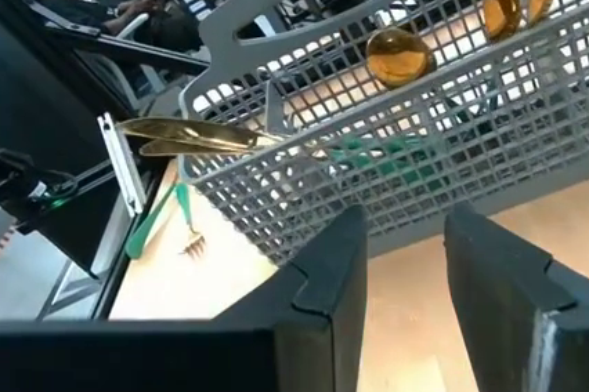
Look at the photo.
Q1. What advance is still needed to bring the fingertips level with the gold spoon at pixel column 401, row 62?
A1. roughly 16.7 centimeters

